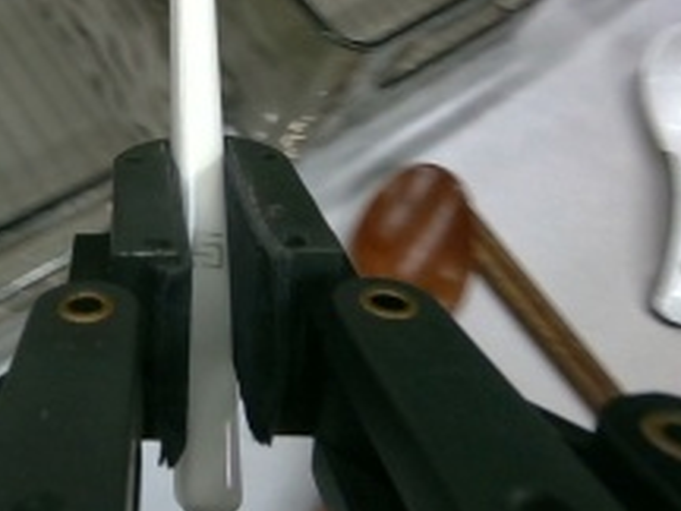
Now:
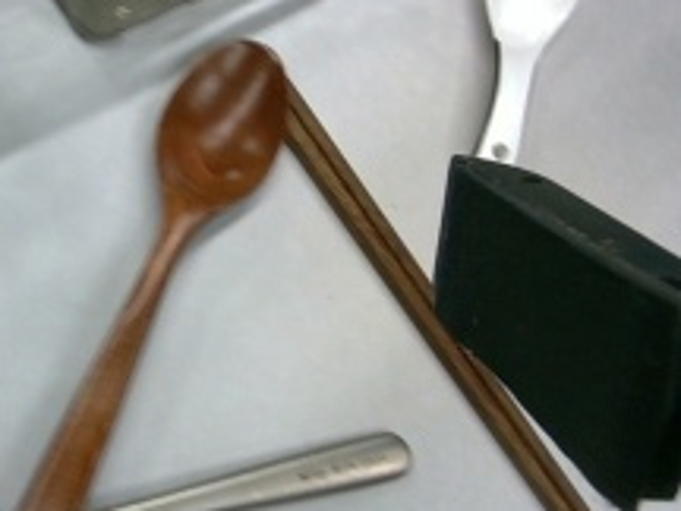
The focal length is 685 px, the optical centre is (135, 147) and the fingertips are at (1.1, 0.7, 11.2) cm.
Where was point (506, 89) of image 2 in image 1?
out of view
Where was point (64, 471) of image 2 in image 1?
out of view
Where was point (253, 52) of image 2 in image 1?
[439, 177]
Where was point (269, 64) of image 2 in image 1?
[456, 190]
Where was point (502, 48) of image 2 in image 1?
[676, 160]
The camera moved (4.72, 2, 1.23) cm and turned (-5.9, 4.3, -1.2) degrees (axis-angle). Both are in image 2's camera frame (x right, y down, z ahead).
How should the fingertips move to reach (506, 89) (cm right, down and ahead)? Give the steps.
Same point in image 1: out of view, so can't triangulate
Estimated depth ≈ 25.7 cm
Right of the camera = (x − centre x) × depth ÷ focal length = (506 − 135) × 25.7 ÷ 685 = 13.9 cm
Down from the camera = (y − centre y) × depth ÷ focal length = (89 − 147) × 25.7 ÷ 685 = -2.2 cm
From the fingertips = (right, down, depth) − fingertips = (13.9, -2.2, 25.7) − (1.1, 0.7, 11.2) = (12.8, -2.9, 14.5) cm
Between the fingers? no
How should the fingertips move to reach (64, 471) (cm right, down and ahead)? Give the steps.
Same point in image 1: out of view, so can't triangulate
Estimated depth ≈ 17.7 cm
Right of the camera = (x − centre x) × depth ÷ focal length = (64 − 135) × 17.7 ÷ 685 = -1.8 cm
Down from the camera = (y − centre y) × depth ÷ focal length = (471 − 147) × 17.7 ÷ 685 = 8.4 cm
From the fingertips = (right, down, depth) − fingertips = (-1.8, 8.4, 17.7) − (1.1, 0.7, 11.2) = (-2.9, 7.7, 6.5) cm
Between the fingers? no
